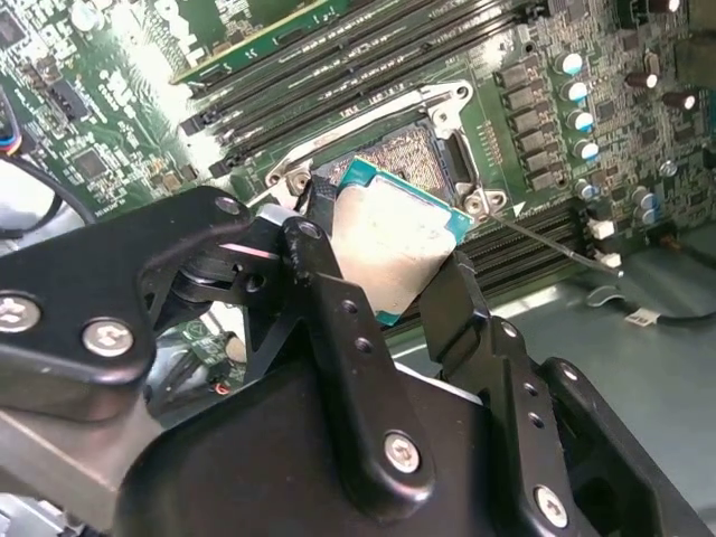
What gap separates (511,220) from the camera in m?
0.227

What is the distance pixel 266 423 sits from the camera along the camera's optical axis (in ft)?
0.209

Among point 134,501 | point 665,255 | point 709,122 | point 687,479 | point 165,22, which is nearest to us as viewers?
point 134,501

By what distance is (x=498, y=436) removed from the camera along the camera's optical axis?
8.1 centimetres

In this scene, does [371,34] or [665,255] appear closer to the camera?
[371,34]

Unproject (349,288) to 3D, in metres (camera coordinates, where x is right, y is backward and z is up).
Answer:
(-0.001, -0.093, -0.005)

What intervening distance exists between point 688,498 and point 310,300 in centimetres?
14.8

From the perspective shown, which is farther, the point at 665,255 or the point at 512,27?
the point at 665,255

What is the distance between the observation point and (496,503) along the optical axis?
0.226 ft

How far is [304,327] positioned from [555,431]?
53 millimetres

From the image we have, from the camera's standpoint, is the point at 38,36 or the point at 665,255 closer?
the point at 38,36

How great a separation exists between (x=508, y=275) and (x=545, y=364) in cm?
13.2

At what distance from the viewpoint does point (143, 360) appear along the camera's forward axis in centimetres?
6.0

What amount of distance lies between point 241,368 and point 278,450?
0.220 meters

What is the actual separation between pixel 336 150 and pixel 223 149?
5.2 centimetres

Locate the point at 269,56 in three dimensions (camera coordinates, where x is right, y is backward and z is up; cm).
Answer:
(-3.6, -18.2, 8.6)

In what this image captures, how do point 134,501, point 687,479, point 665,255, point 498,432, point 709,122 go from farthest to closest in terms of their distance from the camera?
point 665,255 > point 709,122 > point 687,479 > point 498,432 > point 134,501

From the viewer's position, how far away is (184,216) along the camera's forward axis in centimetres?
9.2

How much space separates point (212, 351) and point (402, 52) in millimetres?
191

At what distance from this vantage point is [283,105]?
0.635 feet

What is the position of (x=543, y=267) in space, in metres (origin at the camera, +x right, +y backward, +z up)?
(0.101, -0.240, -0.001)

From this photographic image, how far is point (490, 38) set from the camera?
0.607 ft

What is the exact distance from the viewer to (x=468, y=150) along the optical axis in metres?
0.201
